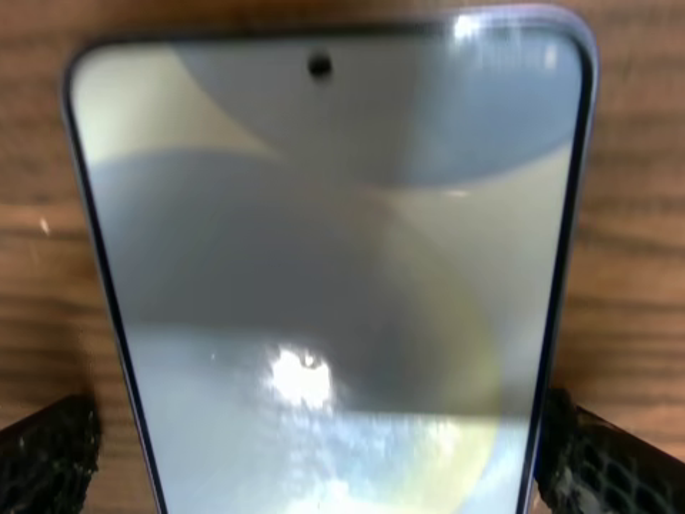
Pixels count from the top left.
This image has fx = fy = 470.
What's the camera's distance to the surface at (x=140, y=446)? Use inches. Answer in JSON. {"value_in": 3.8}
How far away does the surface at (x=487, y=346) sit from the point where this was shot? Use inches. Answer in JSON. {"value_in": 3.4}
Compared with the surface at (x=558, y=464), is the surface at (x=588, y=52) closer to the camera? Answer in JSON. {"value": true}
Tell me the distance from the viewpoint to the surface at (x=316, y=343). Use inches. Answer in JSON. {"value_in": 3.3}
